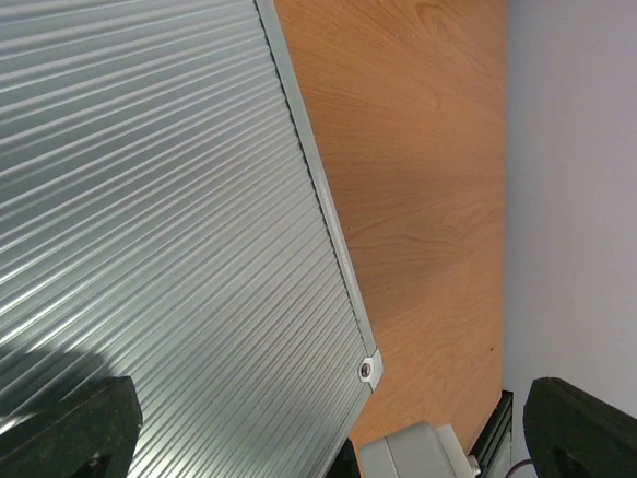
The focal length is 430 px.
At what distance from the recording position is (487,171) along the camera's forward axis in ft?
1.809

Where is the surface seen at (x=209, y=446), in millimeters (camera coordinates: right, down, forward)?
(-34, 64, 131)

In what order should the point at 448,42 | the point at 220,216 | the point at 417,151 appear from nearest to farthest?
the point at 220,216, the point at 417,151, the point at 448,42

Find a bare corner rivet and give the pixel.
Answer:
[366, 369]

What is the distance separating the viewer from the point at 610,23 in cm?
58.9

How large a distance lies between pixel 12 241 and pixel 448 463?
119 millimetres

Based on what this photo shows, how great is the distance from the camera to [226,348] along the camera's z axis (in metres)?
0.137

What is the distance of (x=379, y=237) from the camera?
1.024 feet

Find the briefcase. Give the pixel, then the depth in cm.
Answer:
[145, 205], 11.7 cm

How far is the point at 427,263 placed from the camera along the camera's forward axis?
388 millimetres

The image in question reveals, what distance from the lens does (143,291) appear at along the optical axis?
11.5cm

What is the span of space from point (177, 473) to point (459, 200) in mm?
402

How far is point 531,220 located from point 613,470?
0.689 metres

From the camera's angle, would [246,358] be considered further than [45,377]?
Yes

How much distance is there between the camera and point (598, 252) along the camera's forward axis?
25.17 inches

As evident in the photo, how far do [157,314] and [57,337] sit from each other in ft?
0.084

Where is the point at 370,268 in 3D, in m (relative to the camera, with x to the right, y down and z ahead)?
(0.037, 0.021, 0.303)

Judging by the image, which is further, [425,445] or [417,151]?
[417,151]

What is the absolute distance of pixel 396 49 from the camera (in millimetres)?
325
